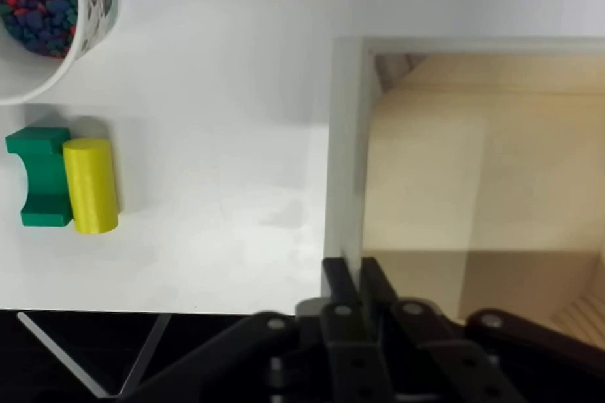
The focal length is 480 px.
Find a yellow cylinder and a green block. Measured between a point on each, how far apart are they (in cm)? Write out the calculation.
Yellow cylinder: pixel (91, 186), depth ≈ 31.0 cm
Green block: pixel (46, 183), depth ≈ 32.3 cm
Difference in the image plane ≈ 3.5 cm
Depth difference = 32.3 - 31.0 = 1.3 cm
Straight-line distance = √(difference in the image plane² + depth difference²) = √(3.5² + 1.3²) = 3.7 cm
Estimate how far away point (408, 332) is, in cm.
11.7
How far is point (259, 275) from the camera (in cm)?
37.2
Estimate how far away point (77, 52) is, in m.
0.20
